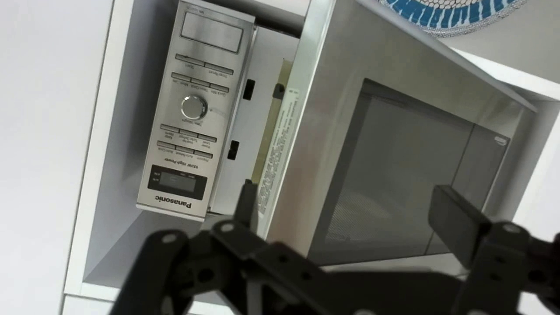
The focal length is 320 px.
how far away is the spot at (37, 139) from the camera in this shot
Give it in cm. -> about 35.9cm
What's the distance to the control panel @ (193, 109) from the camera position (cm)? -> about 36.7cm
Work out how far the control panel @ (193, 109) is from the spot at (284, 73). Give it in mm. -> about 126mm
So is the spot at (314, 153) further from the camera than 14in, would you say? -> no
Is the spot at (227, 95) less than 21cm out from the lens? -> no
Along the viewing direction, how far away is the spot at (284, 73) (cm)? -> about 41.5cm
